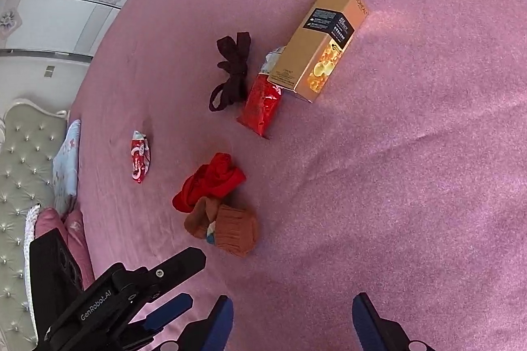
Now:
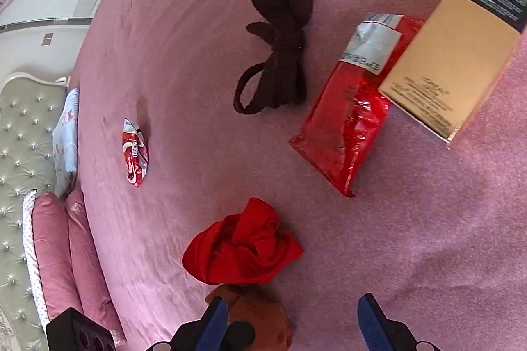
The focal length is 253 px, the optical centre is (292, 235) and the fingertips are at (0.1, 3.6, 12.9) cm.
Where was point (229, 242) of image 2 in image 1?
[202, 177]
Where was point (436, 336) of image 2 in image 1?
[328, 210]
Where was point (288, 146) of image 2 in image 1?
[236, 123]
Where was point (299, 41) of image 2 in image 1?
[243, 69]
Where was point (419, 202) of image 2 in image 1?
[301, 132]
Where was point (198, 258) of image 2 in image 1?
[183, 192]
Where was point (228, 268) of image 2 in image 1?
[201, 190]
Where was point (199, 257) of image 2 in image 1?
[183, 191]
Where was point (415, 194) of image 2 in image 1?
[298, 129]
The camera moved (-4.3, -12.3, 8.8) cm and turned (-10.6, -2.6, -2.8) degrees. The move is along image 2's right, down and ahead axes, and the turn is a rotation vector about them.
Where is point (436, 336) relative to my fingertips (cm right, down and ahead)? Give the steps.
Match in image 1: (328, 210)
Lens distortion: too large to triangulate
Depth by eye: about 12.6 cm
Right of the camera: about 8.8 cm
Down from the camera: about 6.2 cm
Offset = (right, down, depth) - fingertips = (8.8, 6.2, 12.6) - (0.1, 3.6, 12.9) = (8.7, 2.6, -0.3) cm
Would closing now pinch that exact spot? no
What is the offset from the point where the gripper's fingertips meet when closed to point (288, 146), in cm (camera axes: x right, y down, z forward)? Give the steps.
Match in image 1: (236, 123)
Lens distortion: too large to triangulate
Depth by eye: about 15.9 cm
Right of the camera: about -0.3 cm
Down from the camera: about -5.8 cm
Offset = (right, down, depth) - fingertips = (-0.3, -5.8, 15.9) - (0.1, 3.6, 12.9) = (-0.4, -9.4, 3.0) cm
Would closing now pinch that exact spot? no
